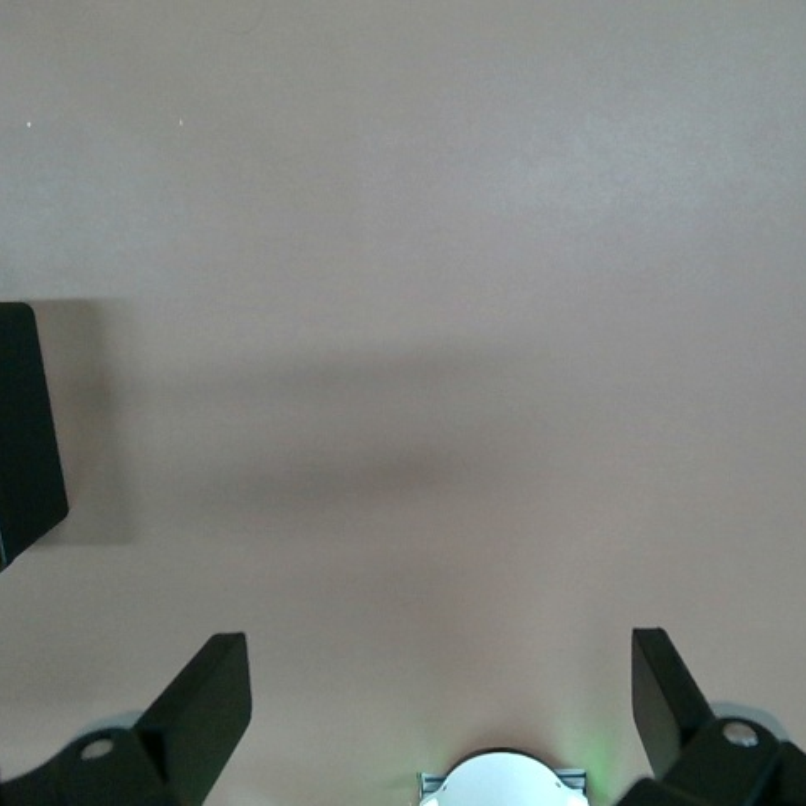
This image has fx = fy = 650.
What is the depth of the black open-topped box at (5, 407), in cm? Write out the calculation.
True size ≈ 23.6 cm
Edge pixels: (5, 303), (5, 566)
Size in the image = 566 - 303 = 263 px
Depth = focal length * true size / size in the image = 650 * 23.6 / 263 = 58.3 cm
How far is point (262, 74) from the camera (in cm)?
56.3
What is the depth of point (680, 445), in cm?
62.3
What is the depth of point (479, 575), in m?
0.664
